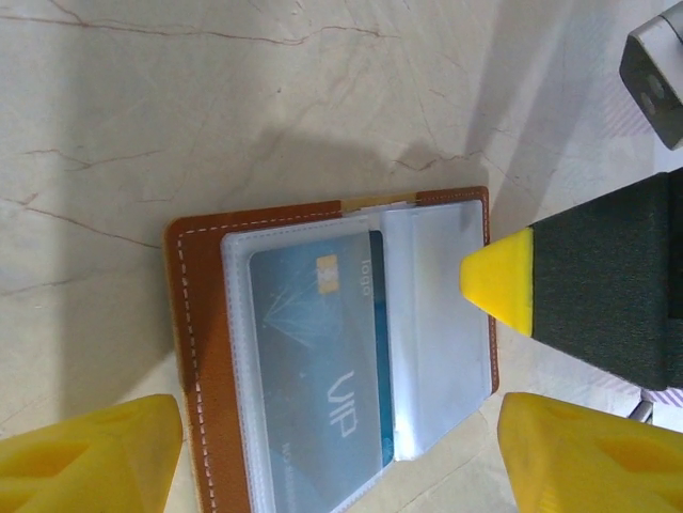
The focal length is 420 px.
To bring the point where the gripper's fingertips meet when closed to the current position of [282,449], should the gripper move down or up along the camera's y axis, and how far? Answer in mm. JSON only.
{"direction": "down", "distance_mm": 18}

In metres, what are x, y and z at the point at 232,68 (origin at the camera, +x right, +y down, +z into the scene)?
(-0.027, -0.050, 0.111)

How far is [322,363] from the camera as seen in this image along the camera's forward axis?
0.124 metres

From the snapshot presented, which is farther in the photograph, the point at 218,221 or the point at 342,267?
the point at 342,267

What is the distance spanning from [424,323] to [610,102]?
1.038 ft

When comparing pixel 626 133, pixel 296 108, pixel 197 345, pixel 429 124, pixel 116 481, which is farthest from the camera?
pixel 626 133

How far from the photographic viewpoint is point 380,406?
0.475 ft

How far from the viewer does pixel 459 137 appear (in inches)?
7.44

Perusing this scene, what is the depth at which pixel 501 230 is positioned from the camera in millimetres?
222

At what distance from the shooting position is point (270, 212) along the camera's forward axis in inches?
4.44

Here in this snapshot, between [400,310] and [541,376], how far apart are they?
0.585 feet

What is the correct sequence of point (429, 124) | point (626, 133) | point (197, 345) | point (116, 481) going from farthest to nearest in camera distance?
point (626, 133) → point (429, 124) → point (197, 345) → point (116, 481)

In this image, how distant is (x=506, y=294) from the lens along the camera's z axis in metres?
0.138

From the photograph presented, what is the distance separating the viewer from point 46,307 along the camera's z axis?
8.5cm

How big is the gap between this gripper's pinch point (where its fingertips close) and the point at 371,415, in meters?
0.054

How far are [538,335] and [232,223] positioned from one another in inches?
3.87

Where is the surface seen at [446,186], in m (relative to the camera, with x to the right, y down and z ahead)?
(0.049, -0.031, 0.183)

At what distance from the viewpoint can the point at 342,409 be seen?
0.132m

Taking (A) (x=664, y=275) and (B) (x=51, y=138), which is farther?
(A) (x=664, y=275)

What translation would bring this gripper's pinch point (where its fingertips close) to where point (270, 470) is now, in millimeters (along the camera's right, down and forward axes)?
(-18, 22, 20)

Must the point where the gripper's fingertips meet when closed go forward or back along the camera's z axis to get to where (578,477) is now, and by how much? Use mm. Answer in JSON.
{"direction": "back", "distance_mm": 28}

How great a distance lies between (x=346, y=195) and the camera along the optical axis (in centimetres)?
14.2

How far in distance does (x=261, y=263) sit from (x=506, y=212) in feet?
0.536

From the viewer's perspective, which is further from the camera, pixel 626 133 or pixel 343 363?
pixel 626 133

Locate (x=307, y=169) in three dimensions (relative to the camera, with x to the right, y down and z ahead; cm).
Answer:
(-0.9, -2.7, 13.0)

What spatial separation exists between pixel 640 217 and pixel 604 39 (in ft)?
0.970

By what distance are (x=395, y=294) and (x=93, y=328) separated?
0.092 metres
